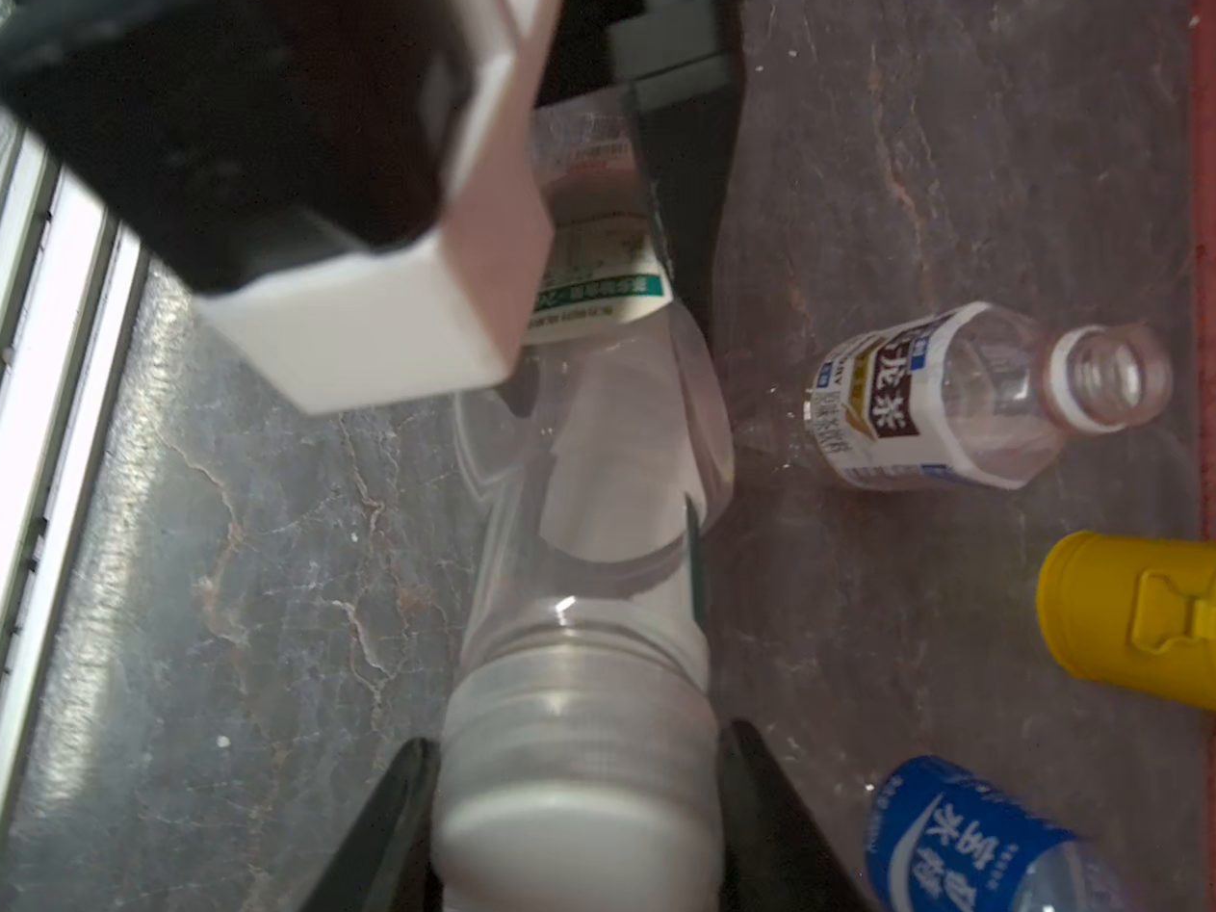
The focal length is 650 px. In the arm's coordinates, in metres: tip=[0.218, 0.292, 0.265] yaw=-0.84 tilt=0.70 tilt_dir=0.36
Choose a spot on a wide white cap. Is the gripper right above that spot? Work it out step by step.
Wide white cap: at (571, 846)
Spot straight below the gripper: (578, 770)
Error right in the picture ≈ -0.005 m
Error up in the picture ≈ -0.003 m
Picture right, in the arm's axes = (cos(yaw), sin(yaw)) = (cos(-0.84), sin(-0.84)) = (0.667, -0.745)
Picture up, in the arm's axes = (-sin(yaw), cos(yaw)) = (0.745, 0.667)
Move = error right · picture right + error up · picture up = -0.005 · (0.667, -0.745) + (-0.003) · (0.745, 0.667) = (-0.006, 0.002) m
Goal = tip + move = (0.218, 0.292) + (-0.006, 0.002) = (0.212, 0.294) m
Length of the move = √((-0.006)² + 0.002²) = 0.006 m
Lined up (within 0.02 m)? 0.006 < 0.02, so yes
